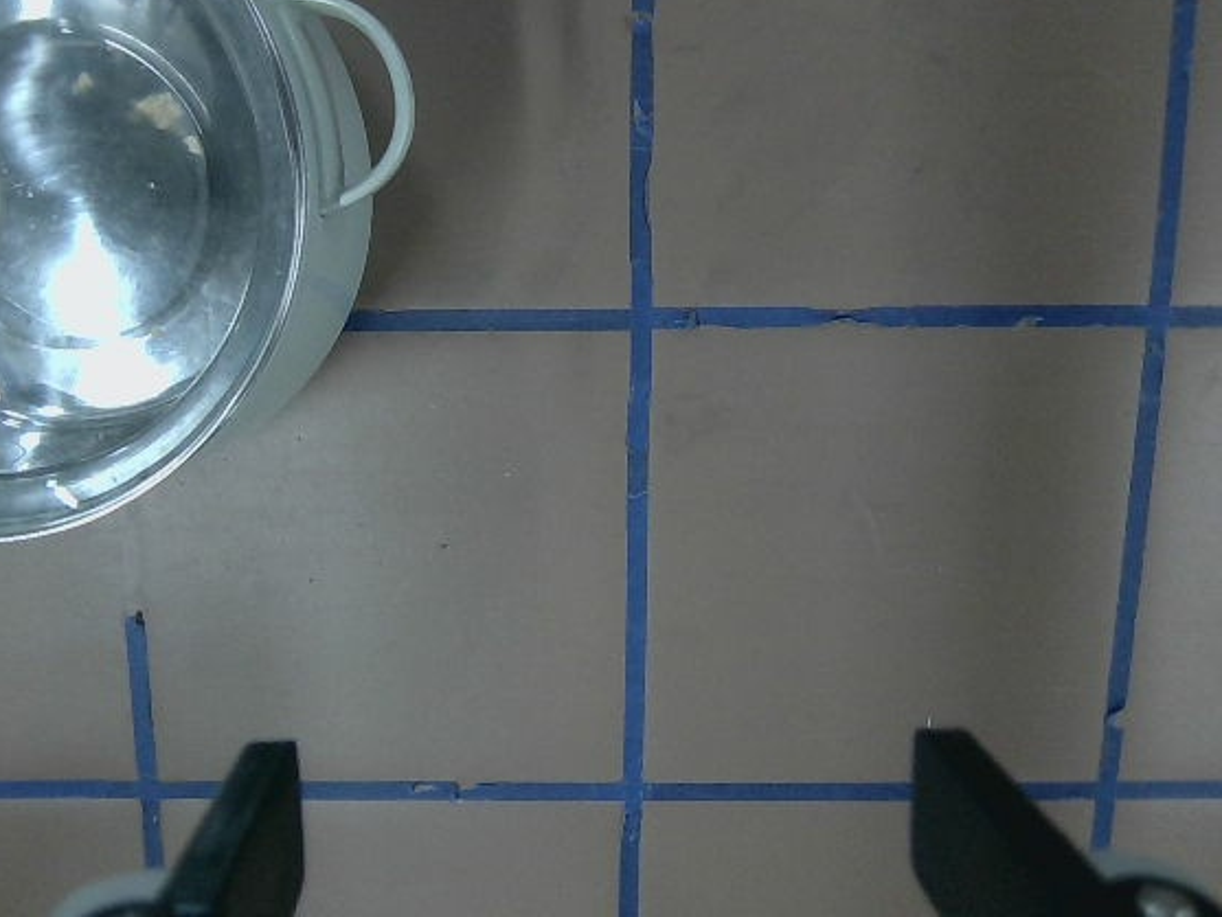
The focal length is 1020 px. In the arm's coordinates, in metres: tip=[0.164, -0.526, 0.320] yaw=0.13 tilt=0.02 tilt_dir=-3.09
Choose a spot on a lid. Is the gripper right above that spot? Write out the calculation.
Lid: pixel (60, 128)
Spot straight below the gripper: (564, 439)
Gap right in the picture ~ -0.187 m
Gap up in the picture ~ 0.133 m
Picture right, in the arm's axes = (cos(yaw), sin(yaw)) = (cos(0.13), sin(0.13)) = (0.992, 0.130)
Picture up, in the arm's axes = (-sin(yaw), cos(yaw)) = (-0.130, 0.992)
Move = gap right * picture right + gap up * picture up = -0.187 * (0.992, 0.130) + 0.133 * (-0.130, 0.992) = (-0.203, 0.108) m
Goal = tip + move = (0.164, -0.526) + (-0.203, 0.108) = (-0.039, -0.418) m
Distance to move = sqrt((-0.203)**2 + 0.108**2) = 0.230 m
Lined up (within 0.02 m)? 0.230 >= 0.02, so no
